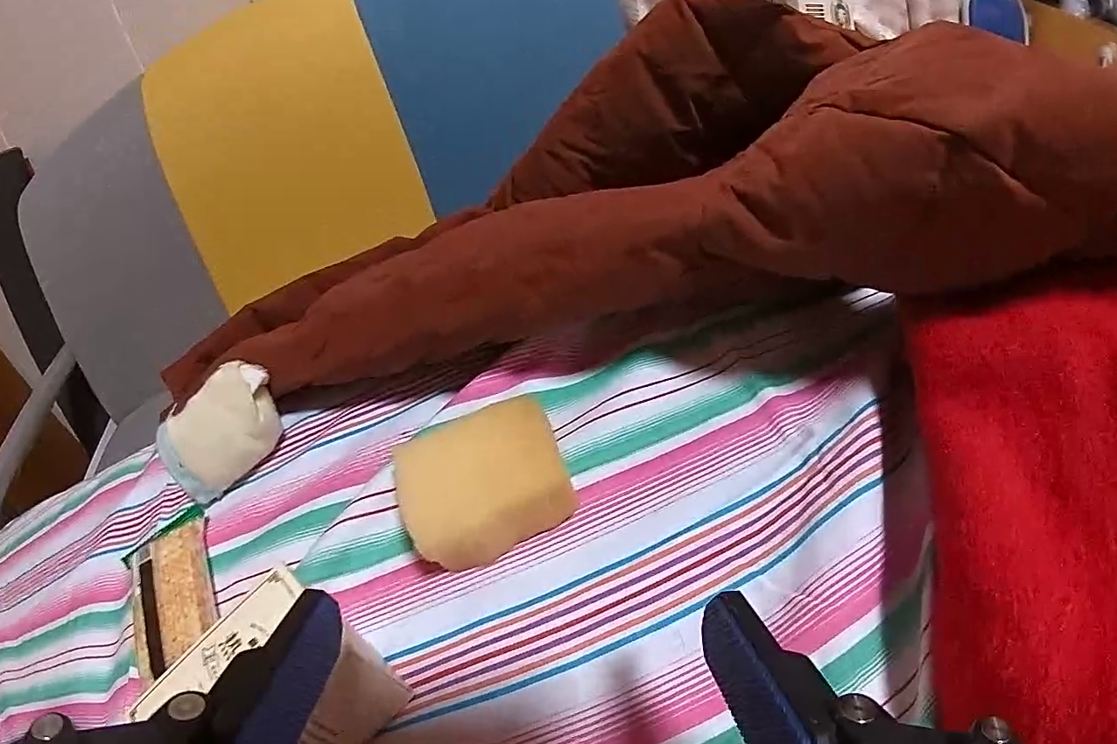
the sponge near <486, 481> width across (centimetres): 6.5
